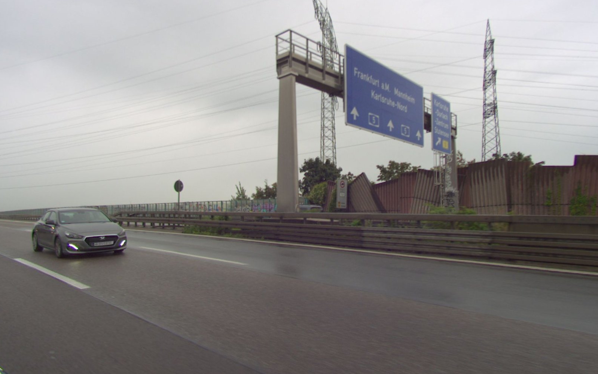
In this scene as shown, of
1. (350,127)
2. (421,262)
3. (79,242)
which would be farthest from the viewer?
(350,127)

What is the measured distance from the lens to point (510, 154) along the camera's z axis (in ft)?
117

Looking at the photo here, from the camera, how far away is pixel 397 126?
23193mm

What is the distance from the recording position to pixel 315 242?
13497 mm

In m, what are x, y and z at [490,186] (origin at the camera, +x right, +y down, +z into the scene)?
(15.27, -0.06, 29.63)

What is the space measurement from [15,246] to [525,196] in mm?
31293

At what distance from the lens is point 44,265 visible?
9431mm

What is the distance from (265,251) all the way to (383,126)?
41.8 ft

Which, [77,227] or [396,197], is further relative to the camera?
[396,197]

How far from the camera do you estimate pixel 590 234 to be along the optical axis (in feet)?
26.6

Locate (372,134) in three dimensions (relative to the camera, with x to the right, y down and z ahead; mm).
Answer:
(4177, -2843, 21111)

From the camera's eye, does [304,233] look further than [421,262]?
Yes

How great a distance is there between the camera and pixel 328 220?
1521 cm

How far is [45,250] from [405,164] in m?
36.5

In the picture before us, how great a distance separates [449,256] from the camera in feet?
33.6

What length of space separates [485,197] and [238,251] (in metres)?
24.6

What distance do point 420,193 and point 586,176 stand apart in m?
12.1

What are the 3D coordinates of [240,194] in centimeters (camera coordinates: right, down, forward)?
(-941, 112, 6052)

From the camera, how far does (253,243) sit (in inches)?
595

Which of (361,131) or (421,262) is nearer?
(421,262)

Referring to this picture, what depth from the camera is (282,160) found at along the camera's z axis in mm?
16875

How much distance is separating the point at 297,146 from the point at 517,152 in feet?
91.6

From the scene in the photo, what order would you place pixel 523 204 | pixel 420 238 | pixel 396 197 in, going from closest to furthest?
pixel 420 238, pixel 523 204, pixel 396 197
